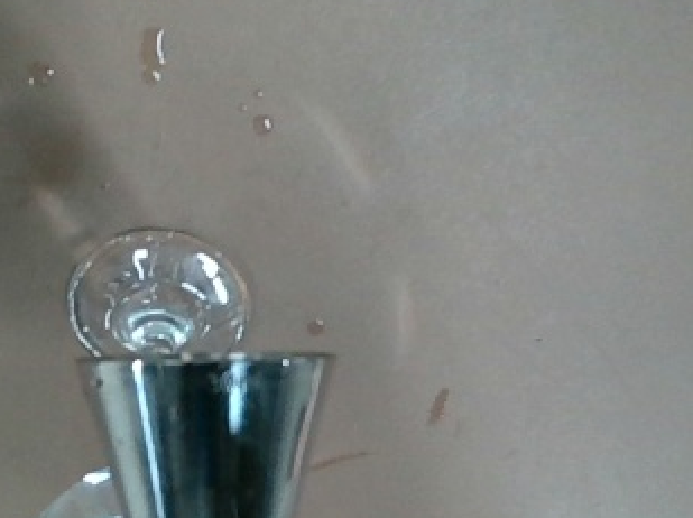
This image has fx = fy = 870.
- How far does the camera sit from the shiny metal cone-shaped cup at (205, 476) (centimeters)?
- 12.3cm.
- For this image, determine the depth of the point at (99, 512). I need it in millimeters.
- 232mm.
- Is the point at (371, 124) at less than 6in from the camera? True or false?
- False.
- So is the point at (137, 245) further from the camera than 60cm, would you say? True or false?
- False.
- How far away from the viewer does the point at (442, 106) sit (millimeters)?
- 304mm.
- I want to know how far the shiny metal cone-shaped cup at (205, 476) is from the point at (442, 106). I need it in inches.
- 8.1in.
